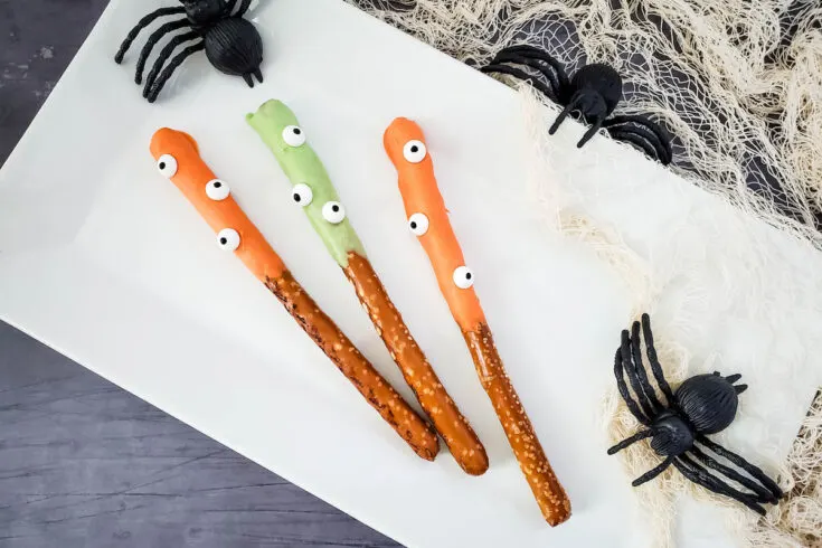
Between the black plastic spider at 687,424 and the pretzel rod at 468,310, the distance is 4.4in.
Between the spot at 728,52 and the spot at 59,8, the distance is 13.6in.
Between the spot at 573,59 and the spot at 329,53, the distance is 5.2in.
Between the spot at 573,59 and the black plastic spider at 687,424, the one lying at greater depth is the spot at 573,59.
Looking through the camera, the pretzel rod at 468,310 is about 21.2in away.
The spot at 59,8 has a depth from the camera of 23.6in.
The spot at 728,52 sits 23.3in from the camera.
